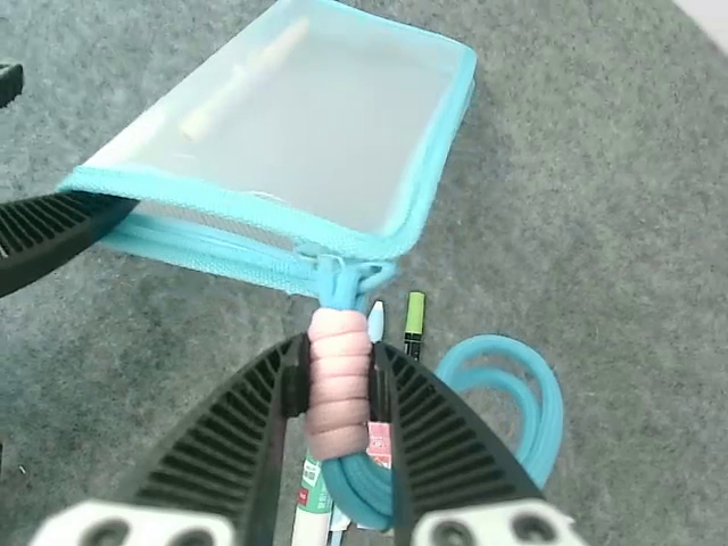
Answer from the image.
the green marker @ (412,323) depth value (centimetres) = 31.5
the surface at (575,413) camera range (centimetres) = 32.4
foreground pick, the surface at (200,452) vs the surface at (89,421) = surface at (200,452)
